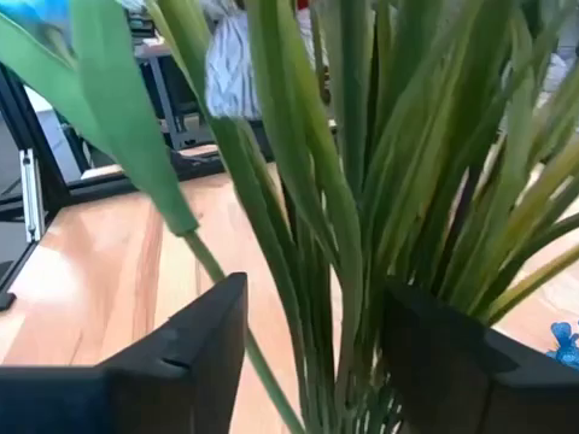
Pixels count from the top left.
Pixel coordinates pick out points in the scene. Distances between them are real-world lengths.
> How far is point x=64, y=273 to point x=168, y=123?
101.1 inches
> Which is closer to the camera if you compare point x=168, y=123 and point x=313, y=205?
Point x=313, y=205
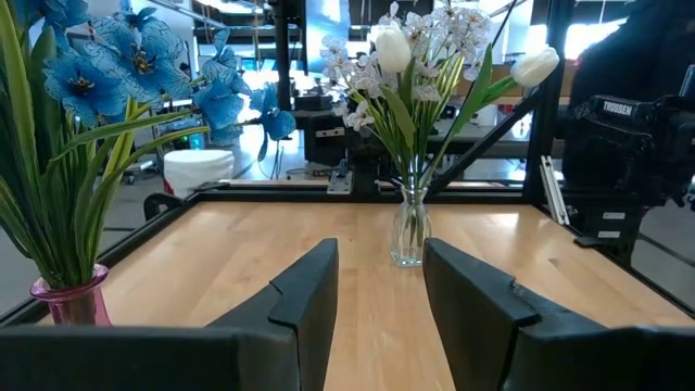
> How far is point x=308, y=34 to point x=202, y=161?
58.9 inches
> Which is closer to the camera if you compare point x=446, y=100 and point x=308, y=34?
Point x=446, y=100
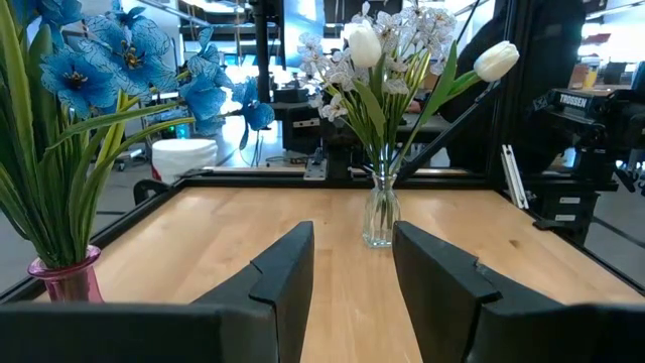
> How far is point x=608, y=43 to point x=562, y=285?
192.5 inches
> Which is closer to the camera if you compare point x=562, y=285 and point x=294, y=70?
Point x=562, y=285
